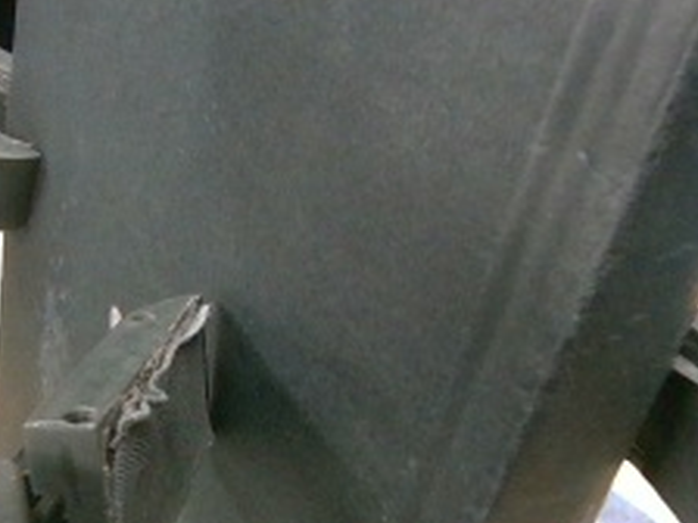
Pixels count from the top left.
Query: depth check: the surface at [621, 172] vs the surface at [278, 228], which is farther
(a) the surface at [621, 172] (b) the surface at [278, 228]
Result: b
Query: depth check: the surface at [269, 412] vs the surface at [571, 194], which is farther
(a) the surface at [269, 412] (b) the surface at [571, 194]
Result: a
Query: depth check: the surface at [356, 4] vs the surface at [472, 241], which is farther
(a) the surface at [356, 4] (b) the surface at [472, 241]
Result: a
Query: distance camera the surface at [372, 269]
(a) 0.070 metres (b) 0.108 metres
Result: a
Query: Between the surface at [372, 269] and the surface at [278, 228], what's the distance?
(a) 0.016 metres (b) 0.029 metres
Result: a
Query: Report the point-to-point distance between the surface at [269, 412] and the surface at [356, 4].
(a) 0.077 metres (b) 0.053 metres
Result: b
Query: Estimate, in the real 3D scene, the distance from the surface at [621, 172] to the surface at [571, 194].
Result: 0.005 metres
